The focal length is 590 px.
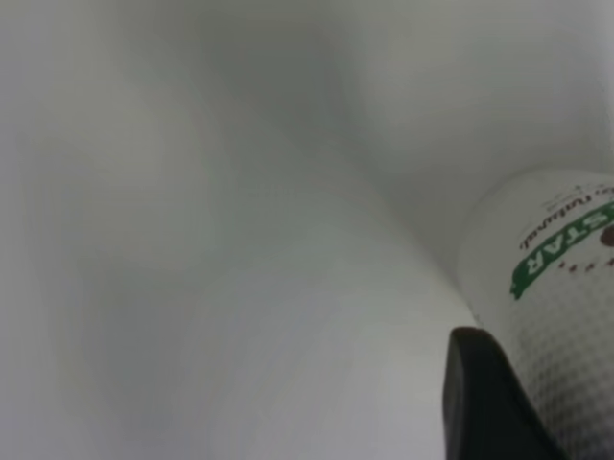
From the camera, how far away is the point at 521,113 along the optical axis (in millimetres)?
194

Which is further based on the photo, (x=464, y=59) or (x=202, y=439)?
(x=202, y=439)

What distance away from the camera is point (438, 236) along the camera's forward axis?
0.669ft

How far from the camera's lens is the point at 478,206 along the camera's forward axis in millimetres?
199

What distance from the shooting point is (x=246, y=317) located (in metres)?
0.207

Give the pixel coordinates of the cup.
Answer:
[557,287]

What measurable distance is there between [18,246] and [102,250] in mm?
26

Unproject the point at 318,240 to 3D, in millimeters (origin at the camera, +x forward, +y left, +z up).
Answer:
(201, -2, -1)

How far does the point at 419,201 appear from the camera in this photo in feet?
0.655

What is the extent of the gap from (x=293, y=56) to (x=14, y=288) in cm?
11.9

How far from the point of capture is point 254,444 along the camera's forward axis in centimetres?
22.2

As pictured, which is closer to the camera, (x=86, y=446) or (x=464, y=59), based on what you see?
(x=464, y=59)

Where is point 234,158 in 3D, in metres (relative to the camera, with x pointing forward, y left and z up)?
(0.190, 0.026, 0.025)

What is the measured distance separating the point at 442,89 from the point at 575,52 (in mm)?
44

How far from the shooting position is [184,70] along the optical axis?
0.181 meters

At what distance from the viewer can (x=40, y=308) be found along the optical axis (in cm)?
19.9

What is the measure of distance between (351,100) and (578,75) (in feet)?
0.243
